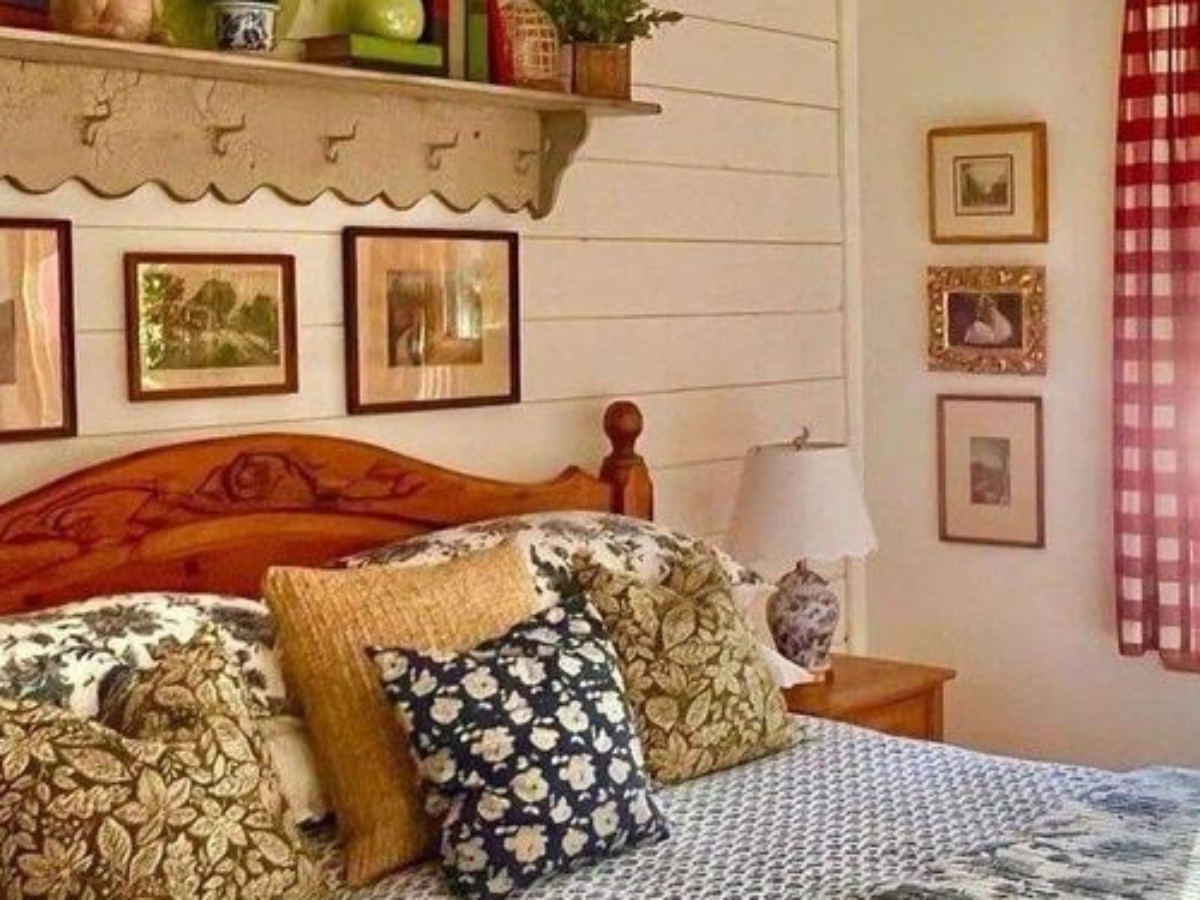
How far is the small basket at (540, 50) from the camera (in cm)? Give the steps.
Opposite edges: (523, 0), (523, 88)
Physical span ≈ 16.7 cm
Apparent span = 88 - 0 = 88 px
Focal length ≈ 1870 px
Depth = focal length * physical span / apparent span = 1870 * 16.7 / 88 = 354.9 cm
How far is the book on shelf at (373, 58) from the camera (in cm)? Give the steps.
Opposite edges: (301, 46), (443, 60)
Physical span ≈ 23.4 cm
Apparent span = sqrt((443 - 301)^2 + (60 - 46)^2) = 143 px
Depth = focal length * physical span / apparent span = 1870 * 23.4 / 143 = 306.0 cm
